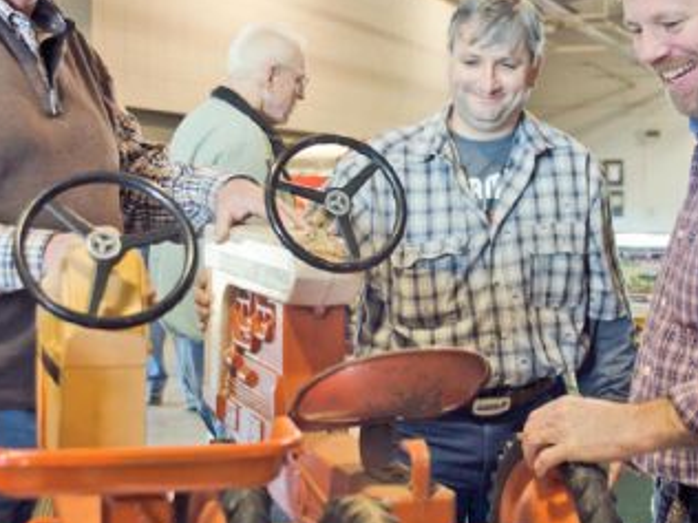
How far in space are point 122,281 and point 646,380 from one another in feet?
2.58

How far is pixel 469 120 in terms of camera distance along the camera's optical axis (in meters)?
2.36

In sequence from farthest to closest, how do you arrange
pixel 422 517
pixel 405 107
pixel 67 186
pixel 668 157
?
pixel 668 157 > pixel 405 107 > pixel 422 517 > pixel 67 186

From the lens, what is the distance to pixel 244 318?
2.07 meters

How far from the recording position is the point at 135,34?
1001cm

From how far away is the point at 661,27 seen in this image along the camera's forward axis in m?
1.61

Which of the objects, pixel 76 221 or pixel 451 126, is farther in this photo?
pixel 451 126

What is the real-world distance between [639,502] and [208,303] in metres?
1.55

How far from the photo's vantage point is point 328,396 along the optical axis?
1589 millimetres

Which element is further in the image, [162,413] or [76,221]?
[162,413]

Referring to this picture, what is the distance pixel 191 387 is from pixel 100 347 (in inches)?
94.5

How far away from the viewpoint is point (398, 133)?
239 cm

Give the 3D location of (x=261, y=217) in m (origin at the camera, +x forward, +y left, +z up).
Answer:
(1.87, 0.13, 0.07)

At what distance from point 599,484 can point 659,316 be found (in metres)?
0.25

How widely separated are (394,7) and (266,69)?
11.2 meters

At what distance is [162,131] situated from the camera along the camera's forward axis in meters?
10.9

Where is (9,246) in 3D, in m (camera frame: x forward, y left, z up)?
(1.36, 0.36, 0.02)

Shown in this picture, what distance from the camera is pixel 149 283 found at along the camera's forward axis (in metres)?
1.27

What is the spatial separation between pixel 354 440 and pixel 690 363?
0.50 meters

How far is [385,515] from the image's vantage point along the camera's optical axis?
1.24 meters

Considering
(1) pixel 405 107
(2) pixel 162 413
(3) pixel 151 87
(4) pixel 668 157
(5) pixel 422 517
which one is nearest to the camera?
(5) pixel 422 517

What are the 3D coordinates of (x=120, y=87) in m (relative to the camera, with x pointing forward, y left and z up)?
(9.90, 1.78, 1.36)

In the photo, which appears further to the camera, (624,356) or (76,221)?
(624,356)
